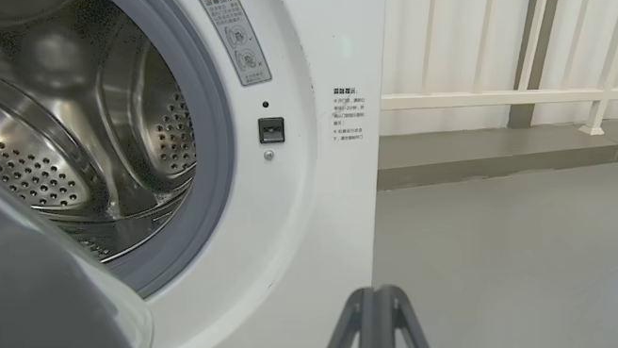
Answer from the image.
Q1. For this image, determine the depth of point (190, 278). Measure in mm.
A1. 443 mm.

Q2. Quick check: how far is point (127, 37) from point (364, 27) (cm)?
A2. 38.2 cm.

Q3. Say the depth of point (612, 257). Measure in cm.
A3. 99.7 cm.

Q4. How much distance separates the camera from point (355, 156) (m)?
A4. 0.418 m.

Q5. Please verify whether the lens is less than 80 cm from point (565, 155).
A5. No.

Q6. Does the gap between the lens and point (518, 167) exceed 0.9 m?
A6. Yes.

